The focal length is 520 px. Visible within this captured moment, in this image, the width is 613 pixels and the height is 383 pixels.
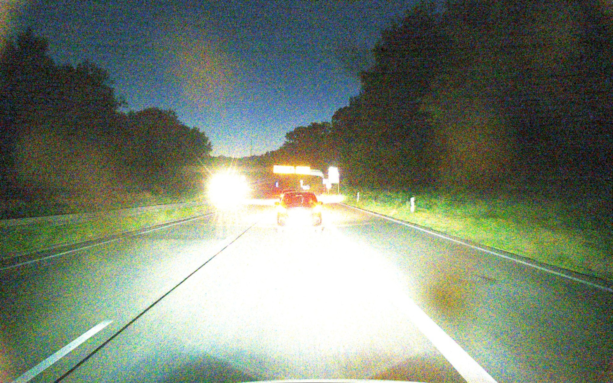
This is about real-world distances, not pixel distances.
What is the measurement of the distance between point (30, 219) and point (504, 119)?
17458 mm

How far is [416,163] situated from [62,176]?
1599 inches

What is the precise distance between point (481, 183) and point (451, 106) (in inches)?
148

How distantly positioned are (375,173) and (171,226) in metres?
36.7

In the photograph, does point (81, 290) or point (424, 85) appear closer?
point (81, 290)

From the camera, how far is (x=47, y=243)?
13.8m

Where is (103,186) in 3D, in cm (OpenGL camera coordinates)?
(-2516, 17, -6236)

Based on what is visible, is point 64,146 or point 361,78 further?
point 64,146

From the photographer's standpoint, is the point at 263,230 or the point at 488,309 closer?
the point at 488,309

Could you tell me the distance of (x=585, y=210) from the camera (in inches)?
596

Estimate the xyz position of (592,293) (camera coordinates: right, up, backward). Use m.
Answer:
(4.25, -1.51, -7.81)

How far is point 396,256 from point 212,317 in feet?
21.4

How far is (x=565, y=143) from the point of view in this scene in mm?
17631

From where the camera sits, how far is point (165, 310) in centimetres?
663

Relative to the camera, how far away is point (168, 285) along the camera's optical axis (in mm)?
8491

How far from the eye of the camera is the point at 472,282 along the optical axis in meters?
8.50

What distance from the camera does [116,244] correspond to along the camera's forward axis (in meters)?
14.9

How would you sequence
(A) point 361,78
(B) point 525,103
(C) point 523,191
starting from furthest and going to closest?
(A) point 361,78 > (B) point 525,103 > (C) point 523,191

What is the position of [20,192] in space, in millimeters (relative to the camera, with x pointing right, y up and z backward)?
(-26562, -382, -47005)

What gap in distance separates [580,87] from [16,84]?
58.1 meters

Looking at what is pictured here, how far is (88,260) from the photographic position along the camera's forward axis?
37.8 ft

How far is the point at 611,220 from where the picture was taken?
12967mm

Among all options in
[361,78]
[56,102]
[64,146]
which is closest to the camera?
[361,78]
